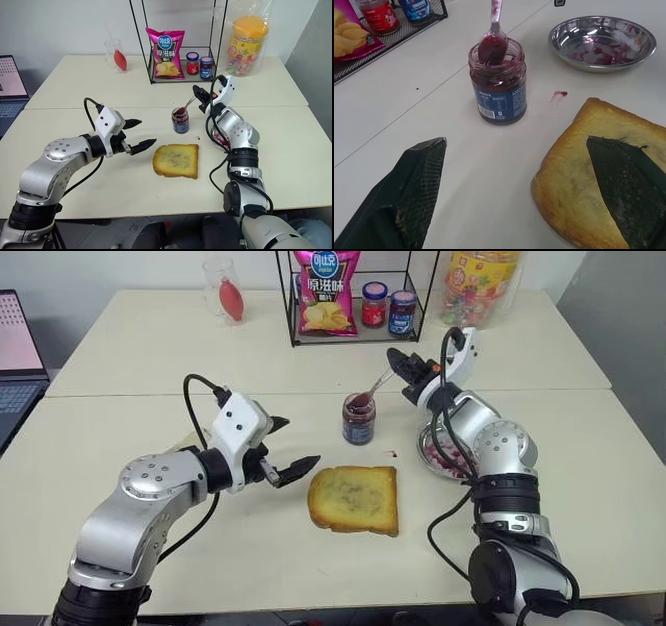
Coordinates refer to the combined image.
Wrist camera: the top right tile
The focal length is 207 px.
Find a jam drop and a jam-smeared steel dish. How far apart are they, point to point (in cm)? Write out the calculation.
Jam drop: pixel (564, 94), depth ≈ 26.0 cm
Jam-smeared steel dish: pixel (601, 41), depth ≈ 31.9 cm
Gap in the image plane ≈ 12.2 cm
Depth gap = 31.9 - 26.0 = 5.9 cm
Total distance = sqrt(gap in the image plane^2 + depth gap^2) = sqrt(12.2^2 + 5.9^2) = 13.6 cm
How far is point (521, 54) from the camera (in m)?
0.19
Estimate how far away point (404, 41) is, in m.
0.40
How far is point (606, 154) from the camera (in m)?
0.08
